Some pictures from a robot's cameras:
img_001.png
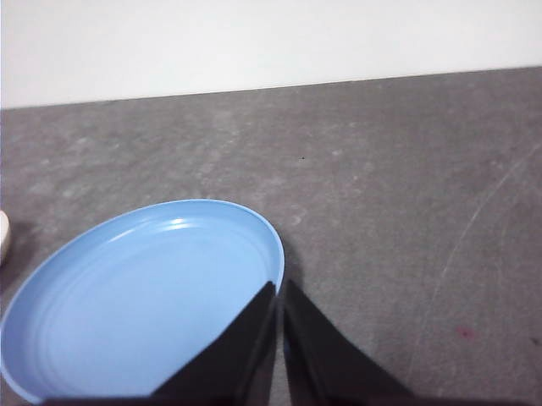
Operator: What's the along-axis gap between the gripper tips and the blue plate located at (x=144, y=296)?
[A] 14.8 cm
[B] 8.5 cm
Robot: A
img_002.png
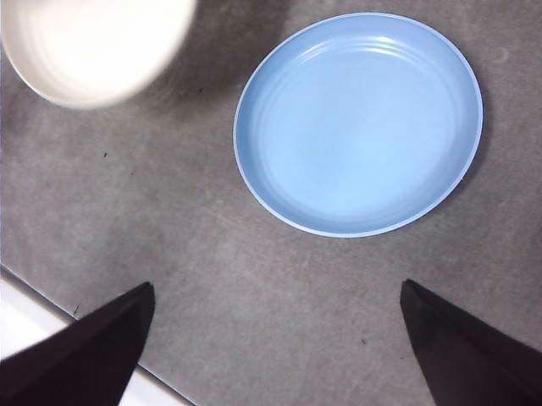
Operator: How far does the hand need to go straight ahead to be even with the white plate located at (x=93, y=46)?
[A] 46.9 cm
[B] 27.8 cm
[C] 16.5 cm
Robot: B
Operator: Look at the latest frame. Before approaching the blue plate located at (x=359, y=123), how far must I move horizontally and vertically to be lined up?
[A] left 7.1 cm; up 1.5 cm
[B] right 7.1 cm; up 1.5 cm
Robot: B
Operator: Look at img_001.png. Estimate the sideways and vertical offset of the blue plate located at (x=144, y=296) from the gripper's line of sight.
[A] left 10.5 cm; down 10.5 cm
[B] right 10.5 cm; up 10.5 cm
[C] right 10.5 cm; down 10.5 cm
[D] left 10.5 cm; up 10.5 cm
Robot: A
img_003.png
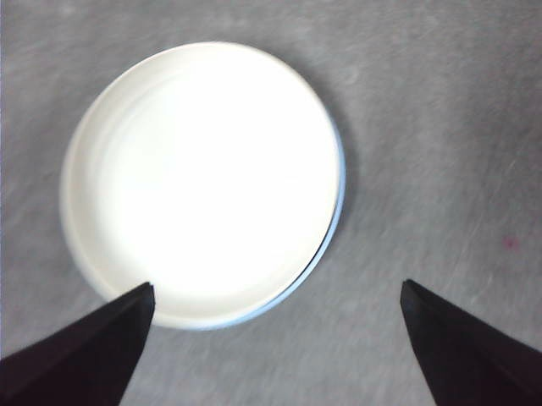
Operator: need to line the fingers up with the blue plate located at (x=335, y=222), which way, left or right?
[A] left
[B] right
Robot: B
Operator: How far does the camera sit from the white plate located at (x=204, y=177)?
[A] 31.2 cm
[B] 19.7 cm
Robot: A
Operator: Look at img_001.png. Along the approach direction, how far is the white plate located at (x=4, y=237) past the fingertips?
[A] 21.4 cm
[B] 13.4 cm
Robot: A
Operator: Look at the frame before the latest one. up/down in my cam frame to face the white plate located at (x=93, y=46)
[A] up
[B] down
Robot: A
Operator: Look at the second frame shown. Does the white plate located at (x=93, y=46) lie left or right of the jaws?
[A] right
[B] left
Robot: B
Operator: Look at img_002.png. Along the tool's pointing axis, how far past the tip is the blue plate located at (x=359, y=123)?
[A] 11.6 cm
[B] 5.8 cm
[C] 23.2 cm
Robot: C
